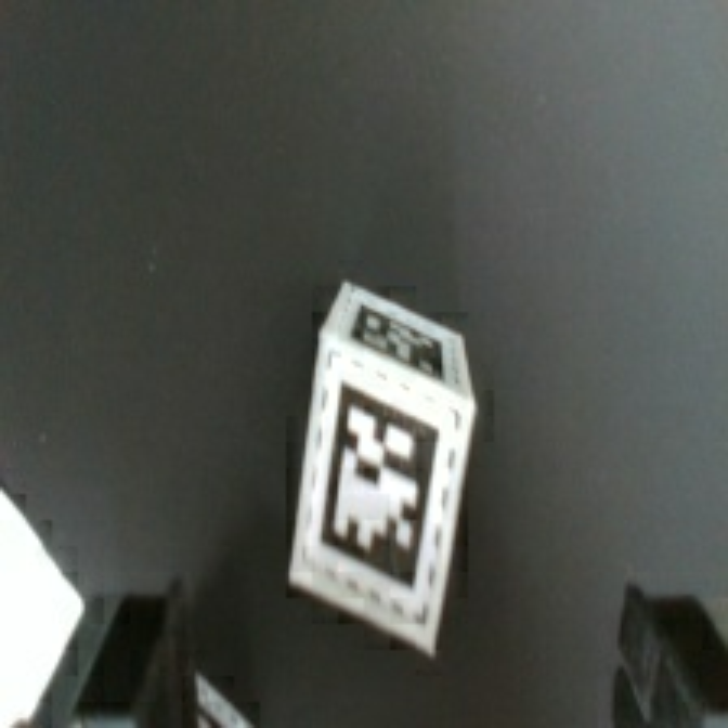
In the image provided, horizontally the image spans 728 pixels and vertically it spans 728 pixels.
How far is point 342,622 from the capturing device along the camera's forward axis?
0.457ft

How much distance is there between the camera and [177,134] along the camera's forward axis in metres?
0.126

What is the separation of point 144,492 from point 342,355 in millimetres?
72

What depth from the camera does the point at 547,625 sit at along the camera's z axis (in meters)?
0.134

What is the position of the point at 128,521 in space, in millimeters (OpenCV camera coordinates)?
(-66, 25, 141)

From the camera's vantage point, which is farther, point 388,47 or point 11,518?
point 11,518

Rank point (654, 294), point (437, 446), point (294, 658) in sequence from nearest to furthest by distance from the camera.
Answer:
point (437, 446), point (654, 294), point (294, 658)

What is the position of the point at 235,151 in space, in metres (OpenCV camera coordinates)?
(-0.033, -0.028, 0.126)

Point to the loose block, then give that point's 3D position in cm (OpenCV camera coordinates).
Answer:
(391, 472), at (0.4, 1.3, 10.1)

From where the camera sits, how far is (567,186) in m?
0.120

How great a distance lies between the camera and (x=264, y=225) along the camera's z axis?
12.7 centimetres

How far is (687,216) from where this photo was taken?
0.118 meters

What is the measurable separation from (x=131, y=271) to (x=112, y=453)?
1.15 inches

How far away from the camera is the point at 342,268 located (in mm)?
127

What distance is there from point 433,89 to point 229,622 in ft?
0.316

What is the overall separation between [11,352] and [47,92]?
0.134ft

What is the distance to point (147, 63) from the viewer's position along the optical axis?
125 millimetres

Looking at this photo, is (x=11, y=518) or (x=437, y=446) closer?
(x=437, y=446)
